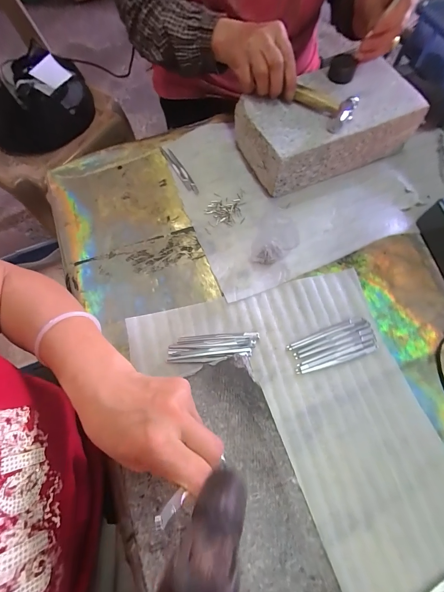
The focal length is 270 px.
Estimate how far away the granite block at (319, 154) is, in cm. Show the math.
Edge pixels: (242, 156), (418, 92)
Actual size ≈ 29.2 cm
Apparent size = √((418 − 242)² + (156 − 92)²) = 187 px
Distance from the camera = focal length × actual size ÷ apparent size = 270 × 29.2 ÷ 187 = 42.2 cm
